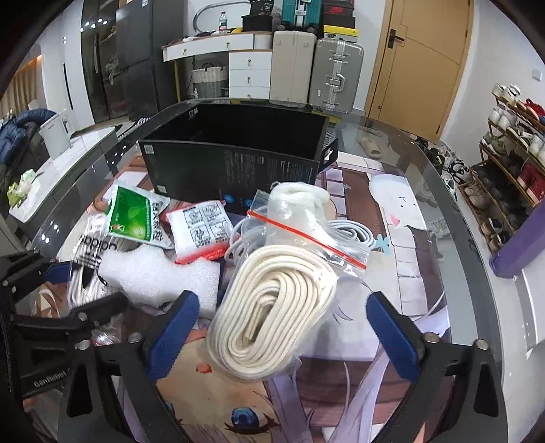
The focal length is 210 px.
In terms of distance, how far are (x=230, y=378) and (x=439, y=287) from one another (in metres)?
0.205

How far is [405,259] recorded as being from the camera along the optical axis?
18.3 centimetres

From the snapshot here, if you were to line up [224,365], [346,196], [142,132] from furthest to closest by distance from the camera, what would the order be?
[142,132] > [346,196] > [224,365]

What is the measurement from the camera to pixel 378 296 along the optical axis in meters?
0.096

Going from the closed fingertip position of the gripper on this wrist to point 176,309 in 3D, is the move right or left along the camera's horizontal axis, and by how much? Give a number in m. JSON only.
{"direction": "left", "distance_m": 0.051}

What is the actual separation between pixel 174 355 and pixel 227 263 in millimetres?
99

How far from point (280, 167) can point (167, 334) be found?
0.422 feet

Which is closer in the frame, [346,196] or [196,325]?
[196,325]

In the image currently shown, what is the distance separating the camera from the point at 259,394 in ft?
0.348

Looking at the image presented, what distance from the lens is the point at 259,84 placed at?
131.7 centimetres

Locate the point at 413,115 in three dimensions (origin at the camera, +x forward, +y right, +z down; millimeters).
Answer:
(1583, 1351, -1253)

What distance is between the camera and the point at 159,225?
16.8 centimetres

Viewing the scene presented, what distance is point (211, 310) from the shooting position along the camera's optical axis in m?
0.122

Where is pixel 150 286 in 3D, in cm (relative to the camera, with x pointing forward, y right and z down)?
(11.6, -8.8, 3.3)

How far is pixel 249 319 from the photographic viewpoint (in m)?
0.106

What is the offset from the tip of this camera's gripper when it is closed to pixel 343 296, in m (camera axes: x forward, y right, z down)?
(0.027, 0.047, 0.011)

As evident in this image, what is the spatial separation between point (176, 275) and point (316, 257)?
9.4 cm

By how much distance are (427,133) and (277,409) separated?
2.555m

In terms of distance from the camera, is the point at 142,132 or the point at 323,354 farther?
the point at 142,132

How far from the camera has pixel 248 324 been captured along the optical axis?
0.106 m

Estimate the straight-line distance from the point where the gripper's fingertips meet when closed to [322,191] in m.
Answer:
0.070

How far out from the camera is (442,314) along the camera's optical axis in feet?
0.476

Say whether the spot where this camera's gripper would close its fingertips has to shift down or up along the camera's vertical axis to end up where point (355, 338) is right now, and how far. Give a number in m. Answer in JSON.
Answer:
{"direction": "down", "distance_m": 0.039}

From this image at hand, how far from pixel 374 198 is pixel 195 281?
21.8 cm

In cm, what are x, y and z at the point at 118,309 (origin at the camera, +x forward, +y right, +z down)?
(11.8, -12.7, 5.7)

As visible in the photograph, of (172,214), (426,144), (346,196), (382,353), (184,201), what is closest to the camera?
(382,353)

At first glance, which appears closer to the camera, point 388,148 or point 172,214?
point 172,214
